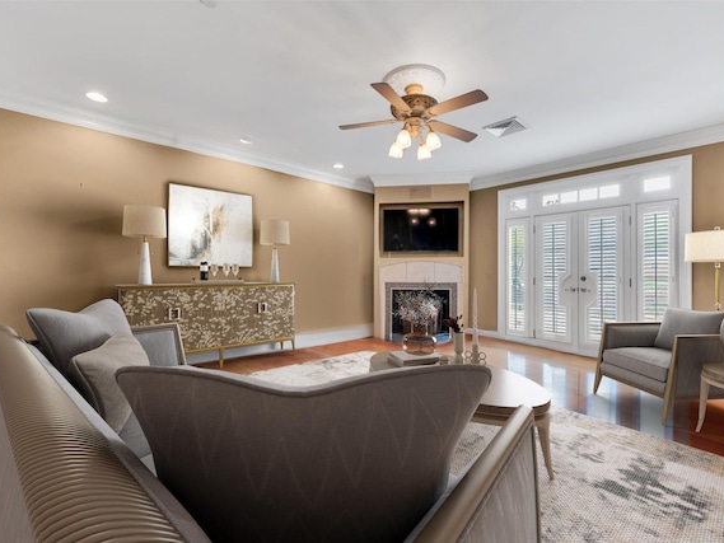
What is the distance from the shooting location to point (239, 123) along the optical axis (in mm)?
3835

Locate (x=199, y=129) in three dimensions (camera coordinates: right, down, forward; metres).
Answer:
(-1.72, -1.51, 4.01)

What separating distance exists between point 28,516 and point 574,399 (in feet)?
11.7

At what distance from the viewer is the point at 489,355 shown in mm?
4714

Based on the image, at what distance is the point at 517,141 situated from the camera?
4237 mm

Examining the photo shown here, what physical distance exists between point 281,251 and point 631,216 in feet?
14.4

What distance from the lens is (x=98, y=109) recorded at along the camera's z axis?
3583 millimetres

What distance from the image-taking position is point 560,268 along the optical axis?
5006 millimetres

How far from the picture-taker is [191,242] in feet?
14.2

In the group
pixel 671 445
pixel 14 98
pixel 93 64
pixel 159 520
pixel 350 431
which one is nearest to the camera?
pixel 159 520

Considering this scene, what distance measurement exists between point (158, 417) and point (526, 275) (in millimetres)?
5571

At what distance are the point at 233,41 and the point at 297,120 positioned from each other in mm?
1257

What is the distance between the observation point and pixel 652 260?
416cm

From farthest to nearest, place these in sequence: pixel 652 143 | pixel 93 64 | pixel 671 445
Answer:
pixel 652 143 → pixel 93 64 → pixel 671 445

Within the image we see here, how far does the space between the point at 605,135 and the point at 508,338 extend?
304 centimetres

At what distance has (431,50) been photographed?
2.50 metres

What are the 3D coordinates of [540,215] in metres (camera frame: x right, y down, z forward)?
(2.55, -0.80, 5.26)

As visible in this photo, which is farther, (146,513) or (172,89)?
(172,89)

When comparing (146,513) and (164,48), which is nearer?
(146,513)

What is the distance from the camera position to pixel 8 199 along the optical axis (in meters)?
3.32

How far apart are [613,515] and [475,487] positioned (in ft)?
5.36

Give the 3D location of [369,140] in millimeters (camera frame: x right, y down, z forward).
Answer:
(93, -1485, 4242)

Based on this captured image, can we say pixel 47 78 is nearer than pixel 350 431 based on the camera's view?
No
